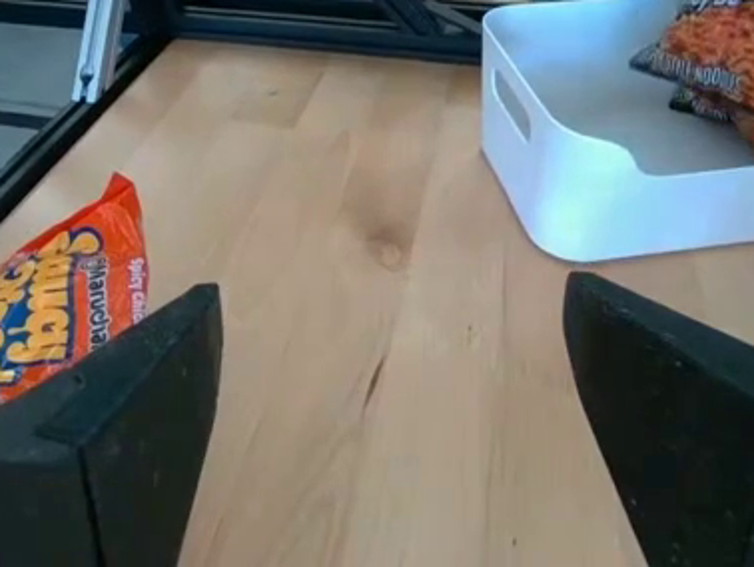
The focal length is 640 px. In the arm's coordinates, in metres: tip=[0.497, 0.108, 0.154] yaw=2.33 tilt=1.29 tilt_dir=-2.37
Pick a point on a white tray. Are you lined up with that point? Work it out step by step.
White tray: at (633, 178)
Going straight down, the gripper lands: below the image
Error right in the image ~ 0.123 m
Error up in the image ~ 0.157 m
Image right, in the arm's axes = (cos(yaw), sin(yaw)) = (cos(2.33), sin(2.33)) = (-0.688, 0.725)
Image up, in the arm's axes = (-sin(yaw), cos(yaw)) = (-0.725, -0.688)
Move = error right * image right + error up * image up = 0.123 * (-0.688, 0.725) + 0.157 * (-0.725, -0.688) = (-0.198, -0.019) m
Goal = tip + move = (0.497, 0.108) + (-0.198, -0.019) = (0.299, 0.089) m
Distance to move = sqrt((-0.198)**2 + (-0.019)**2) = 0.199 m
Lined up (within 0.02 m)? 0.199 >= 0.02, so no
